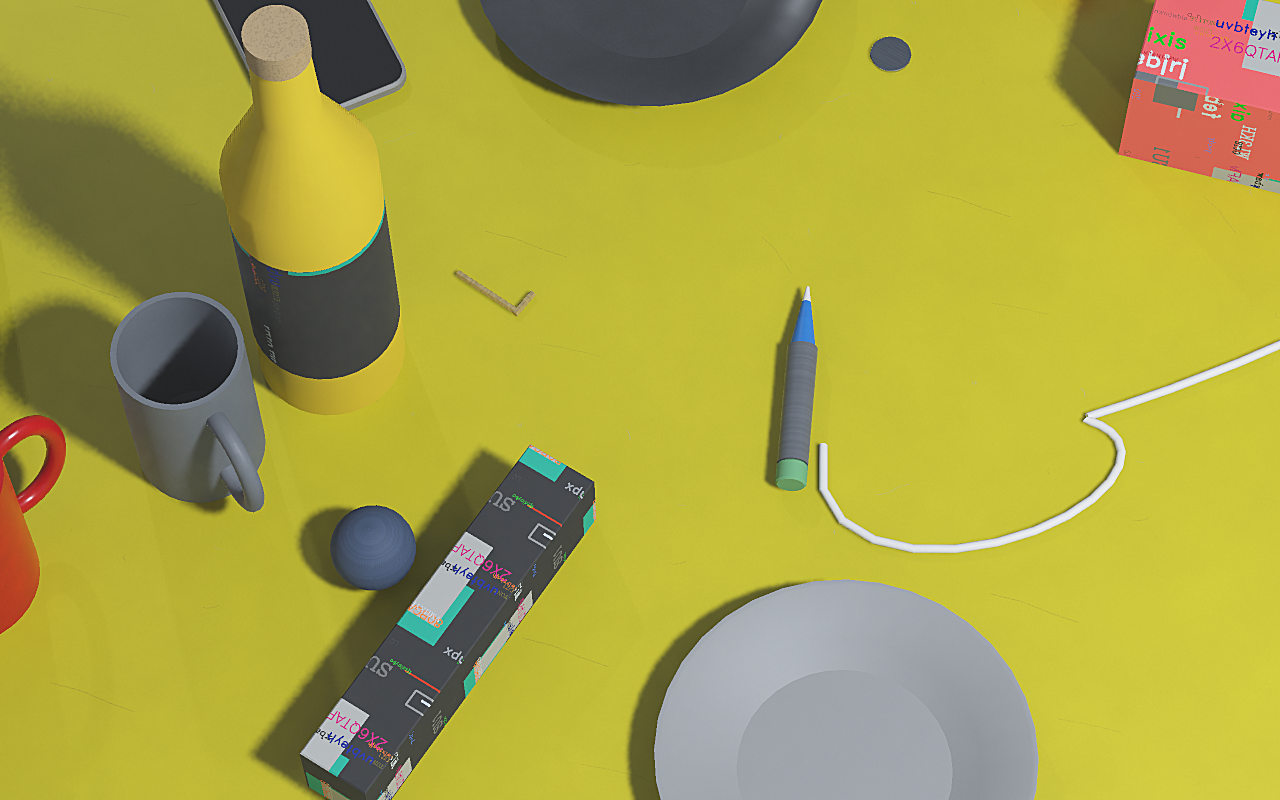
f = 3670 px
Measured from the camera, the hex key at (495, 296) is 192 cm away.
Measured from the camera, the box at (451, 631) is 179 cm away.
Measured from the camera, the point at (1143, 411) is 189 cm away.
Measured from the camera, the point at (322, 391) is 187 cm away.
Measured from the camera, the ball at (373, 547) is 181 cm away.
